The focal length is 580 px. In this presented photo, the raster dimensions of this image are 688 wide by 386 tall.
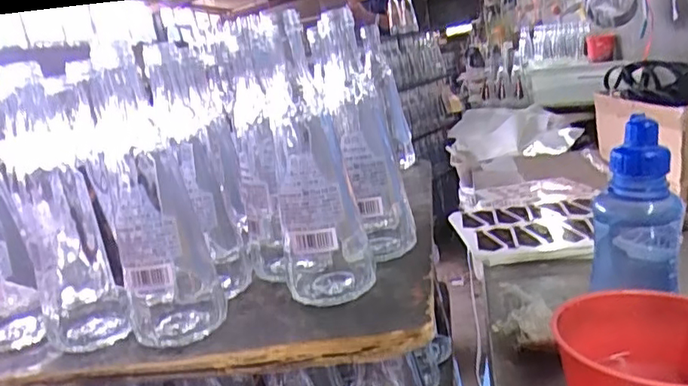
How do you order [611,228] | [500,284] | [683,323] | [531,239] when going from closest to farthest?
[683,323]
[611,228]
[500,284]
[531,239]

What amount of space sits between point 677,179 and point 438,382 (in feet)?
2.257

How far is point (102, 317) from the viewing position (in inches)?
18.46

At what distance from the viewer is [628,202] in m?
0.643

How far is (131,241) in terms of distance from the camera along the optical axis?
15.55 inches

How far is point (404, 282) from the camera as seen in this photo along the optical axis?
0.459 meters

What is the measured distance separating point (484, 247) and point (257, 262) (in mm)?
580

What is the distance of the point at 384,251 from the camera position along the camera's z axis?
51.3 cm

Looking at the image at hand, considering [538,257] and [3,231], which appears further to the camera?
[538,257]

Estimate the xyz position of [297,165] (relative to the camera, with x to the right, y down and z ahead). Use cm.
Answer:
(-3.3, -1.9, 40.6)

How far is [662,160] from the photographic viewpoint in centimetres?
62.5

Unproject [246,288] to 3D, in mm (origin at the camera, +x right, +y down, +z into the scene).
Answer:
(-81, 79, 484)

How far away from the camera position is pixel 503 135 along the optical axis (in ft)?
9.215

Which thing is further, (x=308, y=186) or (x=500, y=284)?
(x=500, y=284)

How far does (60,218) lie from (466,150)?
2.515 m

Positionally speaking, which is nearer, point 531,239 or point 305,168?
point 305,168

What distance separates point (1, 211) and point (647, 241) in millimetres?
636

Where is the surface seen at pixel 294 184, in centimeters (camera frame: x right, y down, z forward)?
(-3.5, -0.6, 40.9)

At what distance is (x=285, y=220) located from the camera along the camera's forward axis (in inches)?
16.82

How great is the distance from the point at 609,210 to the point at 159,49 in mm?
501

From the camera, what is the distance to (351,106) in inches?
20.43

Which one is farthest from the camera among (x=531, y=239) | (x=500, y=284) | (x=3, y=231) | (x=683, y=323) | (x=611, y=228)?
(x=531, y=239)

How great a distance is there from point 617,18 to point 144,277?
2.654 m
